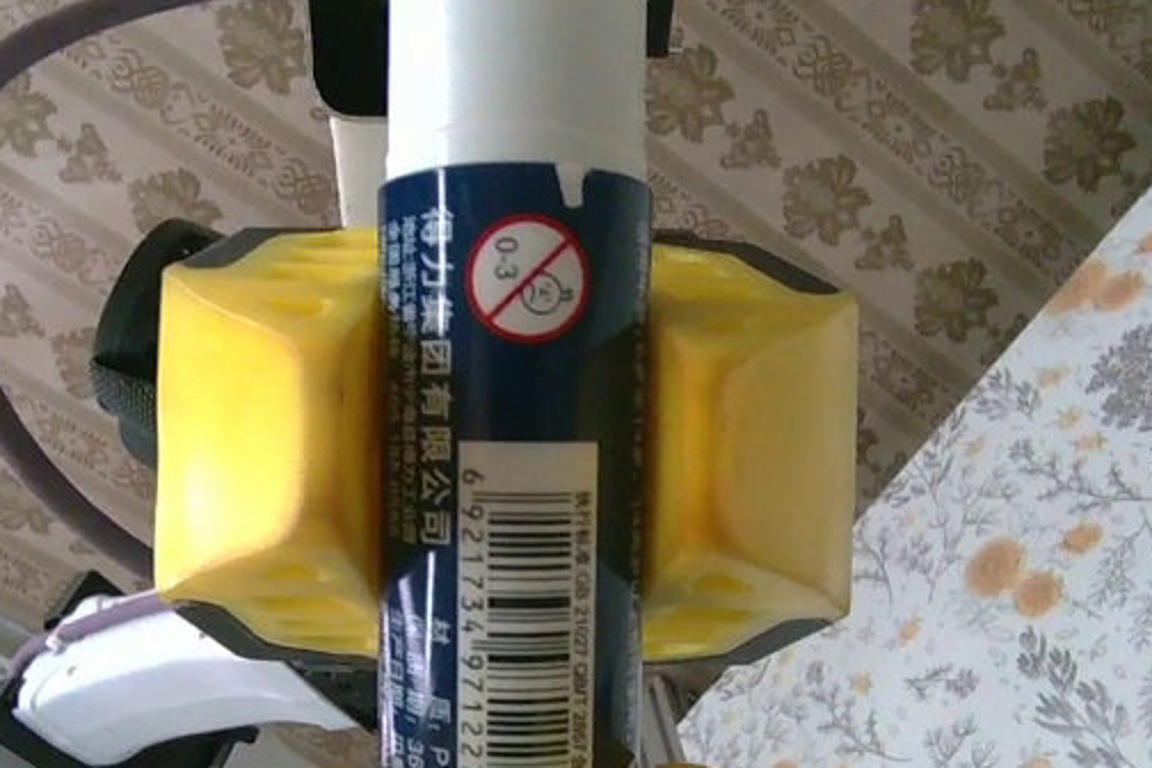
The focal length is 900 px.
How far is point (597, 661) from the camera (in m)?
0.077
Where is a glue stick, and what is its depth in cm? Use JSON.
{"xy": [515, 204], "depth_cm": 7.0}
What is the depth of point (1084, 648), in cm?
45.8
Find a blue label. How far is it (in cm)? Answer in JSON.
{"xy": [515, 264], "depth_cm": 7.0}
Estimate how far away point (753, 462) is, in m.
0.071
